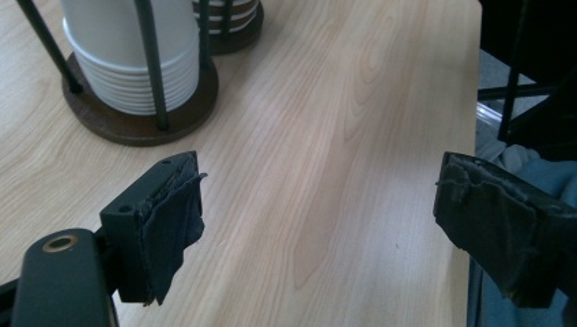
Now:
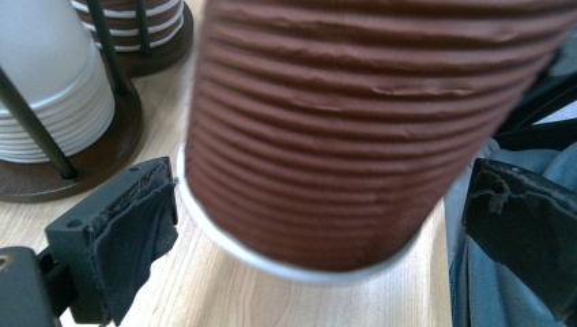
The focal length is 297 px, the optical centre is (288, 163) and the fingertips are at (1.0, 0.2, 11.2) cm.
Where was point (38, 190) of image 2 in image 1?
[140, 136]
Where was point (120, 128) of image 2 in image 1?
[204, 94]
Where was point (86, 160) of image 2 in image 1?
[175, 117]
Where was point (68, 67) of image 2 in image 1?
[181, 41]
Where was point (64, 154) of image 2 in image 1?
[166, 109]
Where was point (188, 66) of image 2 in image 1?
[255, 51]
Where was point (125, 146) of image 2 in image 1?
[205, 110]
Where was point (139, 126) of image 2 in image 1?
[216, 95]
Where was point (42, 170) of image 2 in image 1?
[144, 121]
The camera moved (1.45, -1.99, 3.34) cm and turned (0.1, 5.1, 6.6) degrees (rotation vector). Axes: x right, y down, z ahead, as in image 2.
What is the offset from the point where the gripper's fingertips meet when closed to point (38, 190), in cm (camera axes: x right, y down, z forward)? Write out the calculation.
Match in image 1: (140, 136)
Lens distortion: small
Without the rotation = (140, 136) rotated by (-0.1, -5.1, -6.6) degrees = (103, 155)
Disparity in x = 103 − 38 = 65 px
Pixels from centre = 103 − 288 = -185 px
Depth = (focal length × move right − pixels from centre × move ahead) ÷ disparity = (297 × 1.45 − (-185) × 3.34) ÷ 65 = (430.65 − (-617.9)) ÷ 65 = 1048.55 ÷ 65 = 16.1 cm
Right of the camera ≈ -13.7 cm
Down from the camera ≈ 1.5 cm
Offset = (right, down, depth) − fingertips = (-13.7, 1.5, 16.1) − (1.0, 0.2, 11.2) = (-14.7, 1.3, 4.9) cm
Between the fingers? no
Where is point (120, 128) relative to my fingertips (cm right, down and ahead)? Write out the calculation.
Match in image 1: (204, 94)
Lens distortion: small
Without the rotation = (204, 94) rotated by (-0.1, -5.1, -6.6) degrees = (167, 104)
Disparity in x = 167 − 120 = 47 px
Pixels from centre = 167 − 288 = -121 px
Depth = (focal length × move right − pixels from centre × move ahead) ÷ disparity = (297 × 1.45 − (-121) × 3.34) ÷ 47 = (430.65 − (-404.14)) ÷ 47 = 834.79 ÷ 47 = 17.8 cm
Right of the camera = (x − centre x) × depth ÷ focal length = (120 − 288) × 17.8 ÷ 297 = -10.1 cm
Down from the camera = (y − centre y) × depth ÷ focal length = (128 − 163) × 17.8 ÷ 297 = -2.1 cm
Offset = (right, down, depth) − fingertips = (-10.1, -2.1, 17.8) − (1.0, 0.2, 11.2) = (-11.1, -2.3, 6.6) cm
Between the fingers? no
